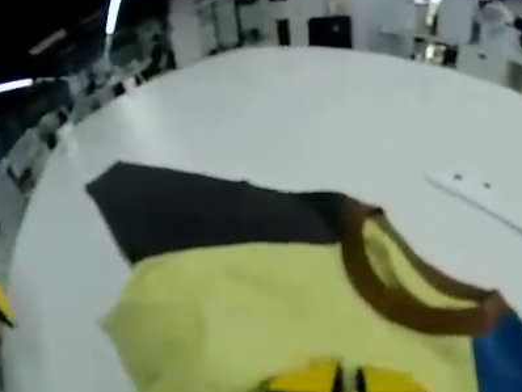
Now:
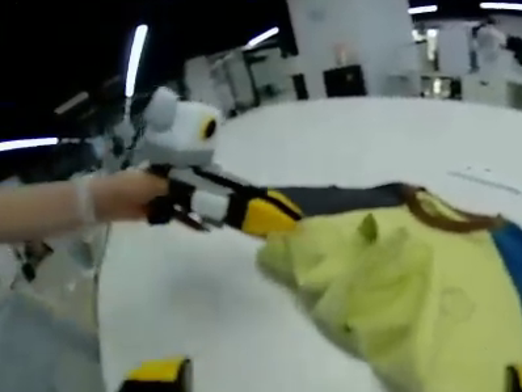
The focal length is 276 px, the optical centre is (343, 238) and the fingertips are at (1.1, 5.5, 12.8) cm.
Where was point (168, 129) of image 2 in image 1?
out of view
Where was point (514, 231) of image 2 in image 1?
[513, 332]
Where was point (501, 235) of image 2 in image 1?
[491, 343]
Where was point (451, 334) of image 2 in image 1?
out of view
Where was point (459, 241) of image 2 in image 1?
[422, 354]
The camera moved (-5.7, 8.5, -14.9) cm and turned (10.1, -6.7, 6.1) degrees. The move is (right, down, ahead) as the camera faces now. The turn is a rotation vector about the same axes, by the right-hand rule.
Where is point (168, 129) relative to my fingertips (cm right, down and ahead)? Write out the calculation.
Same point in image 1: out of view, so can't triangulate
Depth ≈ 20.9 cm
Right of the camera ≈ -16.7 cm
Down from the camera ≈ -10.5 cm
Offset = (right, down, depth) - fingertips = (-16.7, -10.5, 20.9) - (1.1, 5.5, 12.8) = (-17.8, -16.0, 8.1) cm
Is that point where the fingertips would close? no
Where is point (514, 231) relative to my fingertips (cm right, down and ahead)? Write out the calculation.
Same point in image 1: (513, 332)
Lens distortion: too large to triangulate
Depth ≈ 27.2 cm
Right of the camera ≈ 19.7 cm
Down from the camera ≈ -0.8 cm
Offset = (right, down, depth) - fingertips = (19.7, -0.8, 27.2) - (1.1, 5.5, 12.8) = (18.6, -6.3, 14.4) cm
Is that point where the fingertips would close? no
